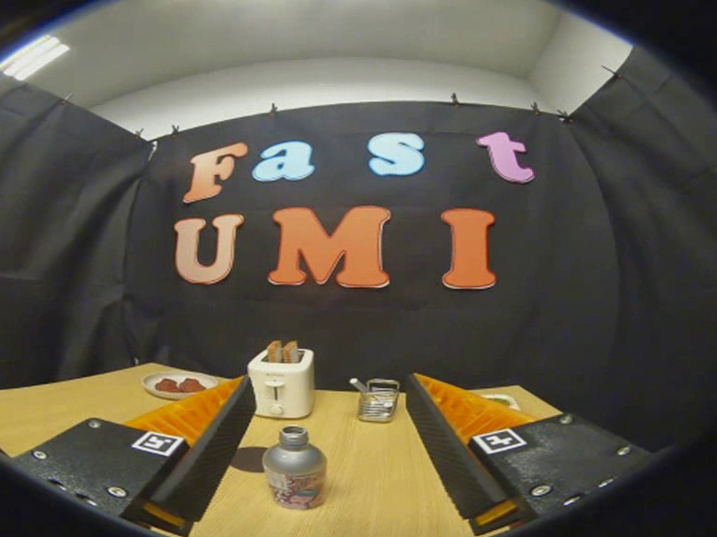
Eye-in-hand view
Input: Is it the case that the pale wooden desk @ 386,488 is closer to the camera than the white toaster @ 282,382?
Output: Yes.
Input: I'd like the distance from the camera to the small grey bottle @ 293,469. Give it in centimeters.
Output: 27.7cm.
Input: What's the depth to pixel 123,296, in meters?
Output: 0.962m or so.
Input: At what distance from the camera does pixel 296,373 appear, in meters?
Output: About 0.604m from the camera.
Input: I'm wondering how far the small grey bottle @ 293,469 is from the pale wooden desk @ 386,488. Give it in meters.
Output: Around 0.181m, point to point.
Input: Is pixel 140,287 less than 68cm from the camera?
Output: No.
